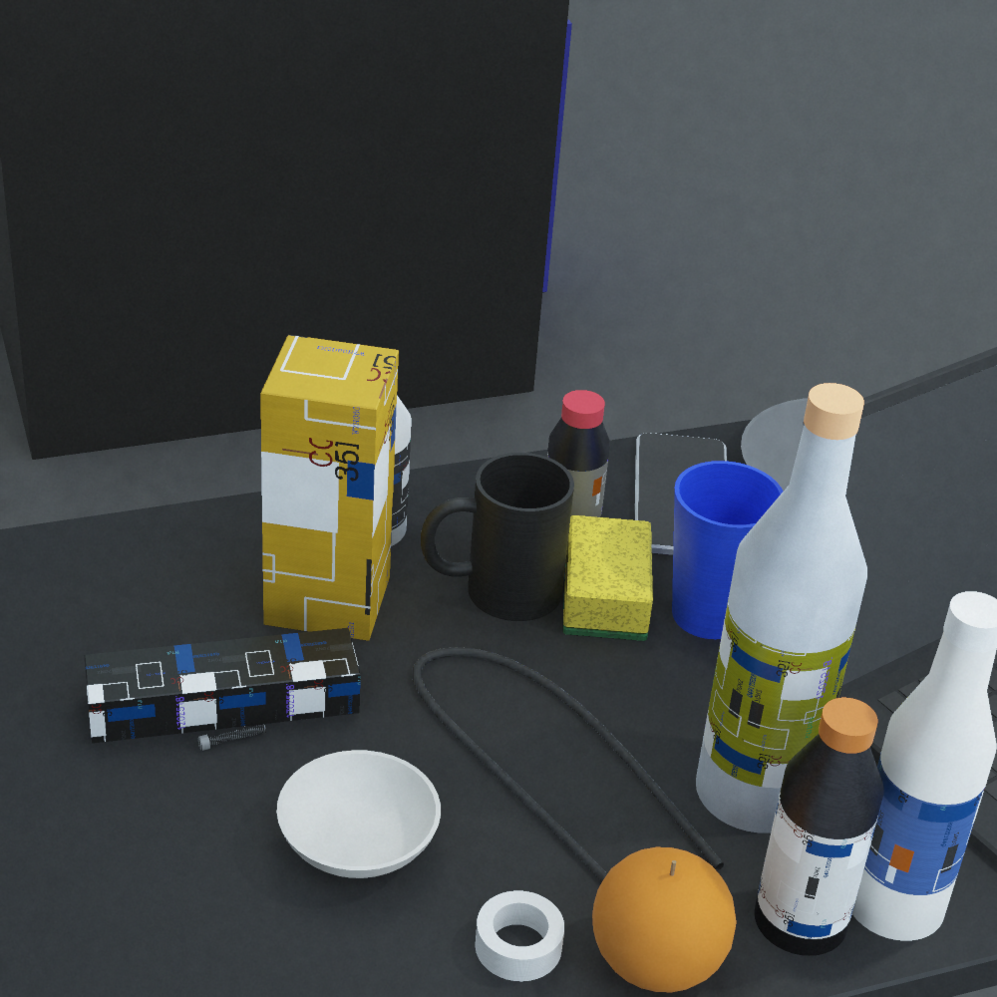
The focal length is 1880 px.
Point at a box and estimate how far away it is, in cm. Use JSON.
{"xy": [221, 684], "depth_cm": 119.7}
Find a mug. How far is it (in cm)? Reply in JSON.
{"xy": [511, 537], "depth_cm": 127.6}
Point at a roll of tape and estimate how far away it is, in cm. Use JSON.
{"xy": [518, 956], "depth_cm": 106.0}
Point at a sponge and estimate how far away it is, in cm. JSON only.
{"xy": [608, 578], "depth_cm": 130.4}
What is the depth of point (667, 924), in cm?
102.6
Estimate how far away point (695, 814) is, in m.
1.183
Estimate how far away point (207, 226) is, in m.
2.836
